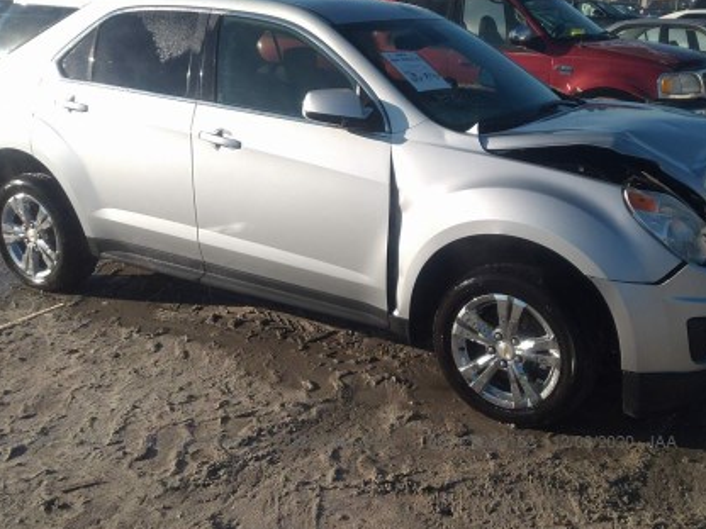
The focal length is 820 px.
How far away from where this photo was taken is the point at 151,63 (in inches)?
182

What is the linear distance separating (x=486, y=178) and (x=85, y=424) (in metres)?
2.12

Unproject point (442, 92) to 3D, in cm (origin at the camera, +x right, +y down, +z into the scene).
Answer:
(45, -86, 407)

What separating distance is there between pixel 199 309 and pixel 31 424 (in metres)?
1.47

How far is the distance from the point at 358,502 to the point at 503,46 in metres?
6.62

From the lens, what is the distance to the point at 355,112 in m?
3.74

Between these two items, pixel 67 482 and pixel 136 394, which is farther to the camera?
pixel 136 394

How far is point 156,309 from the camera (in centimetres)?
523

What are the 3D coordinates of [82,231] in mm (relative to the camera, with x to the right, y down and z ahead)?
(-1642, -205, 5157)

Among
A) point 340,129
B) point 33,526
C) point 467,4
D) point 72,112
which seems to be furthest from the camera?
point 467,4

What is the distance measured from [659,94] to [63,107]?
560 centimetres

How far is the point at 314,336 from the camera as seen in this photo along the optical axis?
474cm

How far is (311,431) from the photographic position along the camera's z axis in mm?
3758

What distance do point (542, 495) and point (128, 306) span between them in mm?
3046

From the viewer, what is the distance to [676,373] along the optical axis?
3.31m

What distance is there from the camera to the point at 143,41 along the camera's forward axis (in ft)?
15.4

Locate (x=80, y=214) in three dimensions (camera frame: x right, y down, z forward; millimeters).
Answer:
(-1601, -299, 4994)

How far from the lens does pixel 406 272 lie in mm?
3789

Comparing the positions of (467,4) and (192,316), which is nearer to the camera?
(192,316)

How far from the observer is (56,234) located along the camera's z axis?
5.17m

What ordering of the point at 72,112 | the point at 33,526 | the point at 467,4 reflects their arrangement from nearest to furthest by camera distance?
the point at 33,526
the point at 72,112
the point at 467,4

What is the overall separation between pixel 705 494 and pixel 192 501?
202 centimetres

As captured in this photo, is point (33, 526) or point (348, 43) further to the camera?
point (348, 43)
